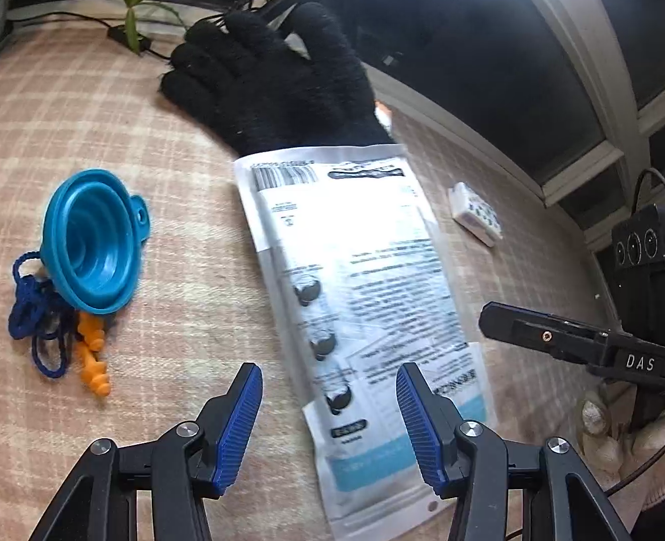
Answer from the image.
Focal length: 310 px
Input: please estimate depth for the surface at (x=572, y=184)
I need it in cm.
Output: Approx. 67.6 cm.
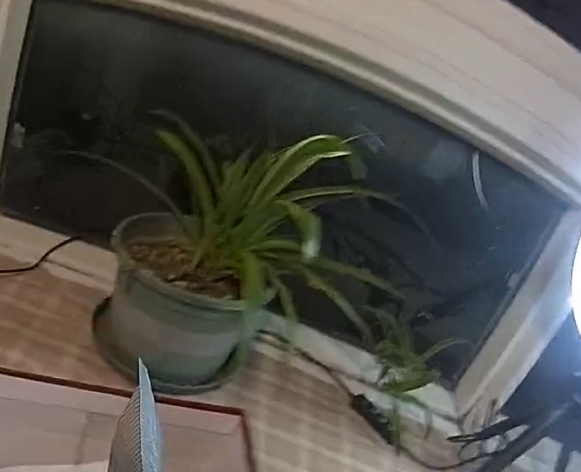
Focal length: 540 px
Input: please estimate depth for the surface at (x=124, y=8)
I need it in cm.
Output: Approx. 52.1 cm.
